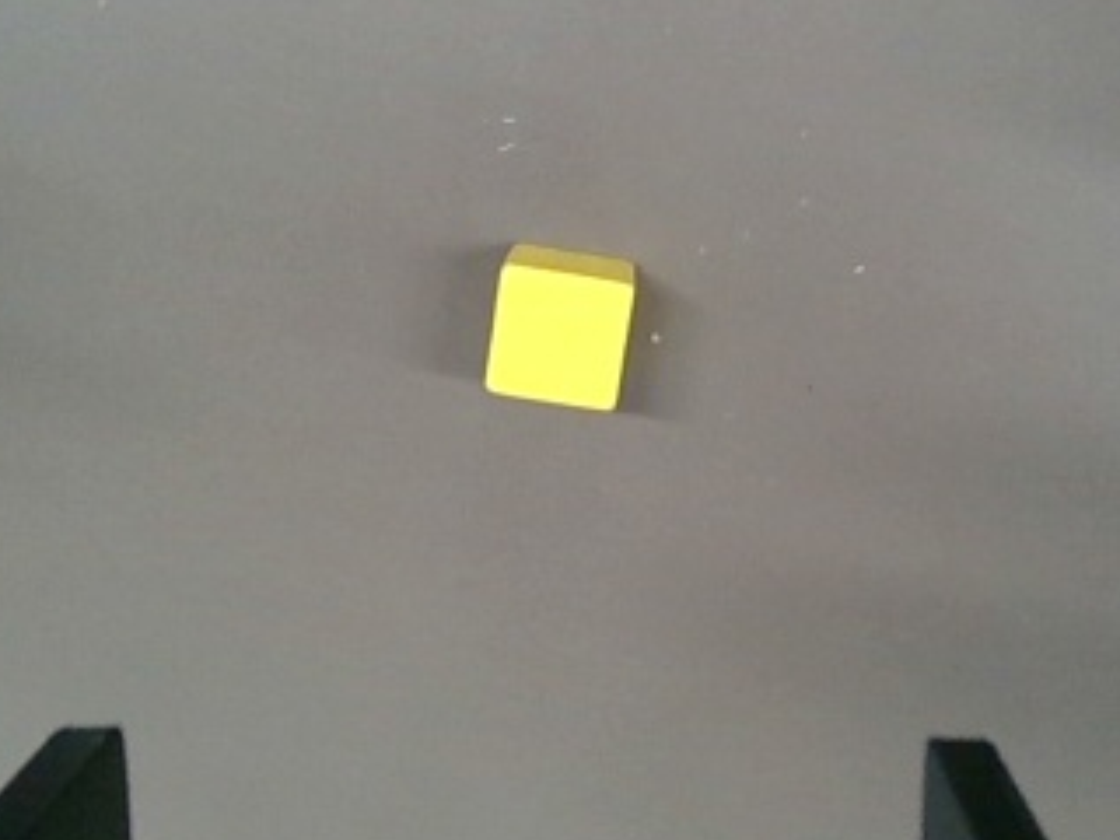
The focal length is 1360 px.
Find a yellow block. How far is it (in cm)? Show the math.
Position in the image: (561, 299)
Opposite edges: (548, 399), (572, 254)
Size in pixels = sqrt((572 - 548)^2 + (399 - 254)^2) = 147 px
Real size ≈ 5.4 cm
Distance = focal length * real size / size in pixels = 1360 * 5.4 / 147 = 50.0 cm
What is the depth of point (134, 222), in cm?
54.9
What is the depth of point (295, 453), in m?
0.564
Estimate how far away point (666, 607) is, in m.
0.570
